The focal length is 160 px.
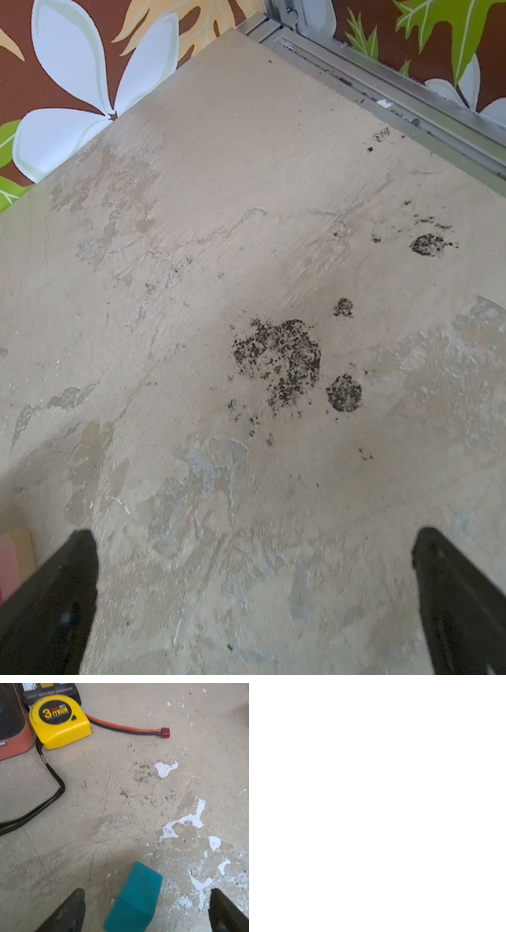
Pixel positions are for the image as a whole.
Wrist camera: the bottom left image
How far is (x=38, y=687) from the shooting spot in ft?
0.76

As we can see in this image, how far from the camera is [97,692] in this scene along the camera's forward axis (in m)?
0.25

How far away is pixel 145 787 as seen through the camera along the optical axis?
0.19 metres

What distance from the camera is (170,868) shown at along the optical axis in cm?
15.5

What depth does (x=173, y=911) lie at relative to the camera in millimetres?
142

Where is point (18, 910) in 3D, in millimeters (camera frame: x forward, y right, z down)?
(152, -87, 80)

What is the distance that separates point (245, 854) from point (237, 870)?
0.064 feet

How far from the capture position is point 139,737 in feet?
0.71

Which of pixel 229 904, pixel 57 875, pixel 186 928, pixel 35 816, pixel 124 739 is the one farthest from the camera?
pixel 124 739

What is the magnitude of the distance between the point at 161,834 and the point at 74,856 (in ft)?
0.29

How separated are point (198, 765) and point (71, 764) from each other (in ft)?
0.51

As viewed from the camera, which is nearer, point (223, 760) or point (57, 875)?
point (57, 875)

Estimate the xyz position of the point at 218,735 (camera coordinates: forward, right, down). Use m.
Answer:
(0.215, 0.134, -0.095)

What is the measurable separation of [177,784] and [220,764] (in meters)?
0.07

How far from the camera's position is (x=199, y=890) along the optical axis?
147 mm

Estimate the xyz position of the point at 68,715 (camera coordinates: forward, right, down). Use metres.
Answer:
(0.198, -0.063, -0.099)

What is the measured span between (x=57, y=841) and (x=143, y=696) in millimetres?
223

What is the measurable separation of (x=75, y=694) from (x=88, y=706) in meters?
0.02

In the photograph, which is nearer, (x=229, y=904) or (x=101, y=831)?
(x=229, y=904)

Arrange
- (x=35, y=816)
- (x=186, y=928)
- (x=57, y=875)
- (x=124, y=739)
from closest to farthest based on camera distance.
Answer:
(x=186, y=928) < (x=57, y=875) < (x=35, y=816) < (x=124, y=739)

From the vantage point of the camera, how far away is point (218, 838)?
163mm

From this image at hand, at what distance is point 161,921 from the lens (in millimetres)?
140
